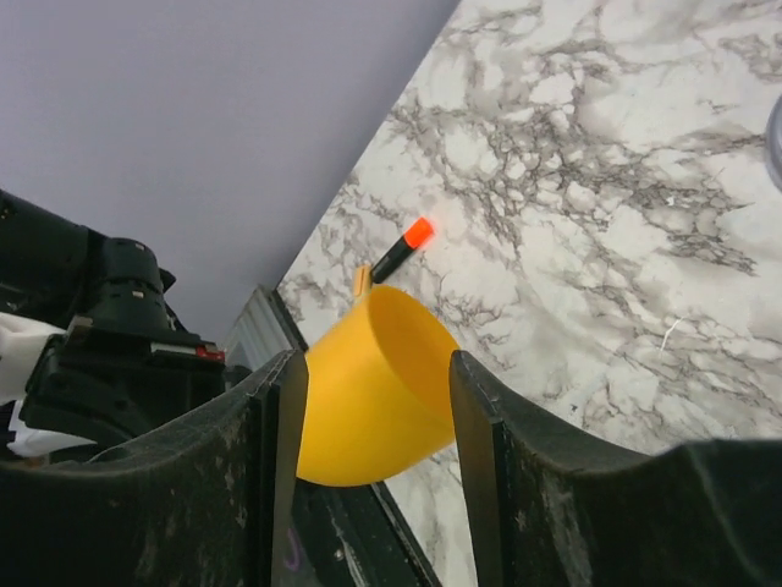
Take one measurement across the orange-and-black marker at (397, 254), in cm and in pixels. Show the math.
Actual span ≈ 10.8 cm
Opposite edges: (372, 280), (429, 223)
Span in the image = √((429 - 372)² + (280 - 223)²) = 81 px
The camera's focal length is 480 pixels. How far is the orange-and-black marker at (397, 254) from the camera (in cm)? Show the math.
Distance from the camera = focal length · actual span / span in the image = 480 · 10.8 / 81 = 64.0 cm
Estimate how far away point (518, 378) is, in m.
0.46
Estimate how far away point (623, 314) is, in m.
0.41
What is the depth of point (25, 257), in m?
0.31
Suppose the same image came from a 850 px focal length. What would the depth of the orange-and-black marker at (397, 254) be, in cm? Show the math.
Distance from the camera = focal length · actual span / span in the image = 850 · 10.8 / 81 = 113.3 cm
